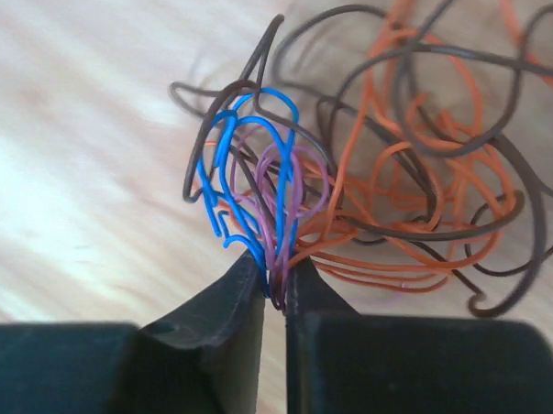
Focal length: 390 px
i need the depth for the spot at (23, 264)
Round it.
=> 25 cm.
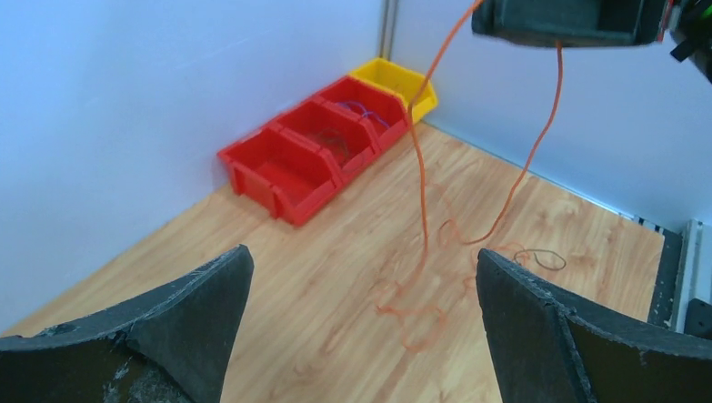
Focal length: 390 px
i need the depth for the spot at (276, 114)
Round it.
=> 75 cm.
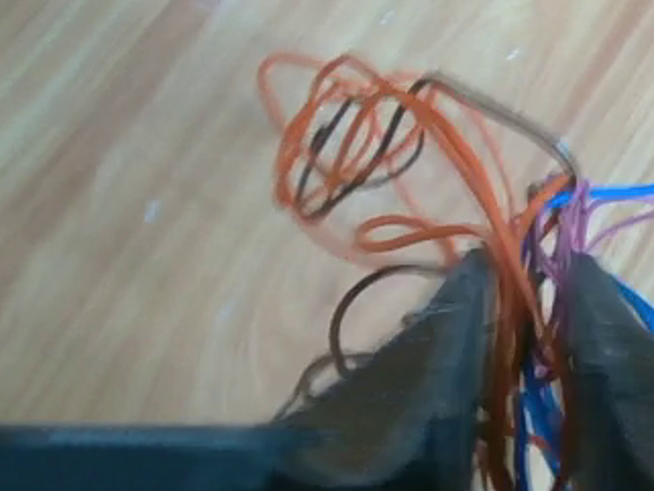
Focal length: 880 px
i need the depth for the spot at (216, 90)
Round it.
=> 31 cm.
